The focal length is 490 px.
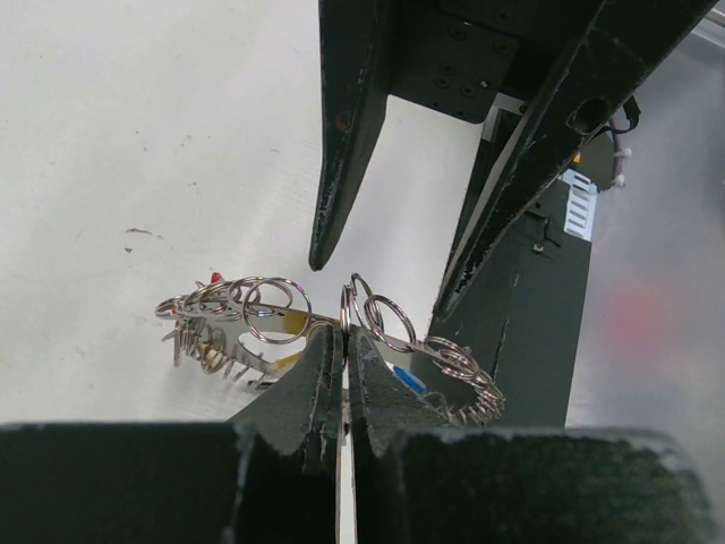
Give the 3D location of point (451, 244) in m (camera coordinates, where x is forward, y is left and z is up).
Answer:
(0.422, -0.075, 0.024)

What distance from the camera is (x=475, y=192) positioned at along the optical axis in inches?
17.43

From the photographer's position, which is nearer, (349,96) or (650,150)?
(349,96)

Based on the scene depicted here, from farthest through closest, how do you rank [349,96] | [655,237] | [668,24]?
1. [655,237]
2. [349,96]
3. [668,24]

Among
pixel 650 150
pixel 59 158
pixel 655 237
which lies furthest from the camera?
pixel 650 150

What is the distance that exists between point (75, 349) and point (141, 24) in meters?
0.282

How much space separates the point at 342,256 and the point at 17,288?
0.758 feet

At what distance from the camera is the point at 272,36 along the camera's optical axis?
44.7cm

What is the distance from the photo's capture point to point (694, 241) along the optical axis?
49.3 centimetres

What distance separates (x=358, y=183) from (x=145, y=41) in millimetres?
339

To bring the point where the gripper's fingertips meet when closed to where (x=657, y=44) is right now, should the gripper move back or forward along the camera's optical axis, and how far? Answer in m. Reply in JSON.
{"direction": "back", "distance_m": 0.032}

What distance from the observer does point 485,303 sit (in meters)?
0.411

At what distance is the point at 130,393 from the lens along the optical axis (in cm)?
32.5

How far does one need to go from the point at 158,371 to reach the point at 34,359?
0.259ft

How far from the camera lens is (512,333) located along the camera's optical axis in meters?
0.407

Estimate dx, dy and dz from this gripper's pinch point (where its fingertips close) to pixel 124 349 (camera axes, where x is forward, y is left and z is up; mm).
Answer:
(184, 159, -34)

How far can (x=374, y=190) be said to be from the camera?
422 millimetres

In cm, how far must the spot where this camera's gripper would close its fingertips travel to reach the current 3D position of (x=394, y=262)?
25.8

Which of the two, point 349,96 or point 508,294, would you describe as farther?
point 508,294

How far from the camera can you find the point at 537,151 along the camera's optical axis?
5.52 inches

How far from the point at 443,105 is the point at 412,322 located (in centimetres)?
22.4

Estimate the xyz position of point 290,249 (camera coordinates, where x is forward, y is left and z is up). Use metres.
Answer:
(0.386, 0.057, 0.017)

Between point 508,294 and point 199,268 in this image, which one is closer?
point 199,268

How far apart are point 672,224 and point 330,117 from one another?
467 millimetres

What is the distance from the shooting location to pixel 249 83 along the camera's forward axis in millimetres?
426

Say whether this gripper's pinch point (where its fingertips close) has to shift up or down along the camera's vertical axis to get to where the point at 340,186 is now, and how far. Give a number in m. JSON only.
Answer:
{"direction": "up", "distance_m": 0.048}

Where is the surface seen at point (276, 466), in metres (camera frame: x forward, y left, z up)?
(0.043, 0.008, -0.017)
